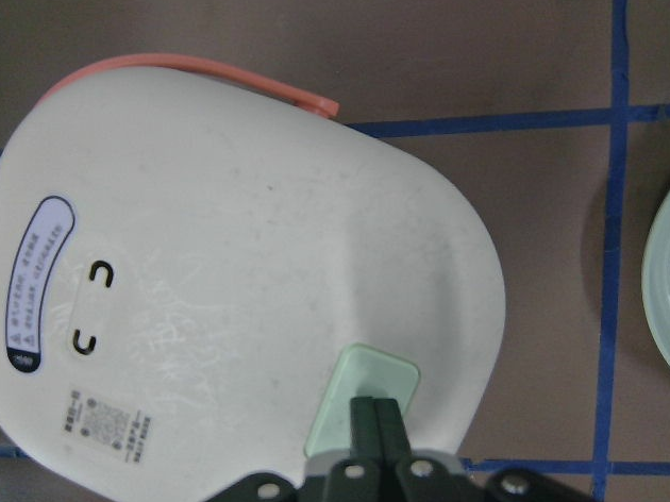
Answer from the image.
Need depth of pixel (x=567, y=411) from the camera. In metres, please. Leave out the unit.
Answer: 0.337
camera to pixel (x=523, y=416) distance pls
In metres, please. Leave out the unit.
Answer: 0.342
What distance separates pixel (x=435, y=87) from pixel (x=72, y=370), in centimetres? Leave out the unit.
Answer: 25.3
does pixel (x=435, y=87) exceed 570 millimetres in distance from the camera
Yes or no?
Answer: No.
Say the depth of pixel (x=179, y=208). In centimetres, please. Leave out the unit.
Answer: 15.3
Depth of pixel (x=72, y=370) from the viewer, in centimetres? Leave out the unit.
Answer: 16.6
